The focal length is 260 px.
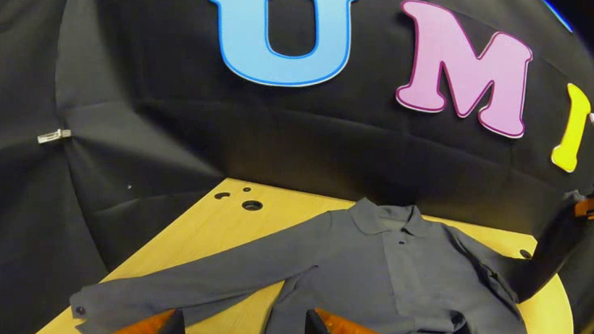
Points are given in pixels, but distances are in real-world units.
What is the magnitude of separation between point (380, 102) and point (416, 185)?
26.4 centimetres

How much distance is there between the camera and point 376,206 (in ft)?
2.157

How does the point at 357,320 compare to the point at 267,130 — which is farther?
the point at 267,130

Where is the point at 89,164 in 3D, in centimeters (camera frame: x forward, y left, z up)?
(57.1, 59.1, 2.9)

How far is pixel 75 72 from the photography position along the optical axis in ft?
1.592

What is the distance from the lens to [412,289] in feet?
1.279

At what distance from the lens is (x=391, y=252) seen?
49.9 cm

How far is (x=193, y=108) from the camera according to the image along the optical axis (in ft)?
2.096

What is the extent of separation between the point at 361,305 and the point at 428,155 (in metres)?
0.419

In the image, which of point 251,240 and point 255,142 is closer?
point 251,240

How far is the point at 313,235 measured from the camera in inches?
21.17

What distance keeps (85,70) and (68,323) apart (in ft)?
2.378

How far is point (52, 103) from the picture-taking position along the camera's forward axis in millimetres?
447

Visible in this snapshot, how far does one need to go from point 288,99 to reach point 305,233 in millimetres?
343

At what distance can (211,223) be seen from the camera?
22.50 inches

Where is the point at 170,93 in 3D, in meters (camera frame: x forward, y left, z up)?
(0.621, 0.331, 0.239)

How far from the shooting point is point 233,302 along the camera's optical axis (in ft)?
1.120

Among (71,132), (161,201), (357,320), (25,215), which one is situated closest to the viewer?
(357,320)

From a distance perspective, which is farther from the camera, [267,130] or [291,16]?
[267,130]

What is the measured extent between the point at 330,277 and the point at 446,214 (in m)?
0.454

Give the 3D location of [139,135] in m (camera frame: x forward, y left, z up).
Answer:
(0.656, 0.456, 0.122)

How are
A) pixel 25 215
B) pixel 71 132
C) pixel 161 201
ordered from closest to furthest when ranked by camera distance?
1. pixel 25 215
2. pixel 71 132
3. pixel 161 201

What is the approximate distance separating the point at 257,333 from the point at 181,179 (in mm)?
599
